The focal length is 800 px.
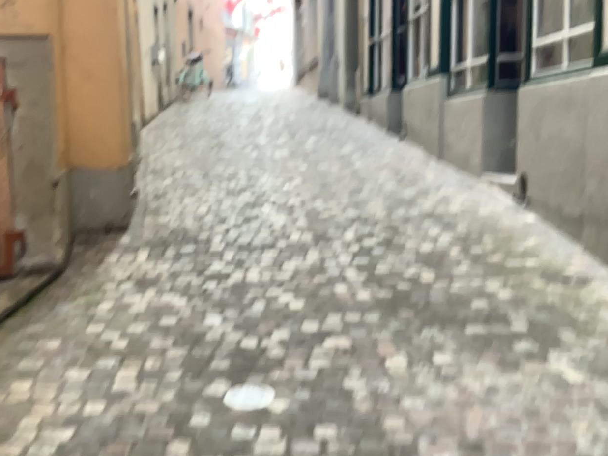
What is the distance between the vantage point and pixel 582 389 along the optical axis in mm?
3189

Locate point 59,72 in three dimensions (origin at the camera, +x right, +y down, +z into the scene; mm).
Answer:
(-1476, -938, 4741)

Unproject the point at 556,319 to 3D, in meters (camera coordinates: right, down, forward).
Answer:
(1.23, 0.45, 3.94)

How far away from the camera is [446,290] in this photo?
4.37 m

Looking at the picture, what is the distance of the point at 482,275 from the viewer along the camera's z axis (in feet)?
15.1

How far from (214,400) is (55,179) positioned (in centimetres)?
231

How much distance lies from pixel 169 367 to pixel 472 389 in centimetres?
124

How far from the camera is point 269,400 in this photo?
10.0 feet

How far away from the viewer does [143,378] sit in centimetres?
319

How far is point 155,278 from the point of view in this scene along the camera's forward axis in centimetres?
453

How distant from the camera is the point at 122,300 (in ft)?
13.6

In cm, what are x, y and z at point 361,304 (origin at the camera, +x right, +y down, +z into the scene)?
(30, 40, 416)

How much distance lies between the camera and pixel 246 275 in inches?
181

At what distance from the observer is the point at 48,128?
15.5 feet
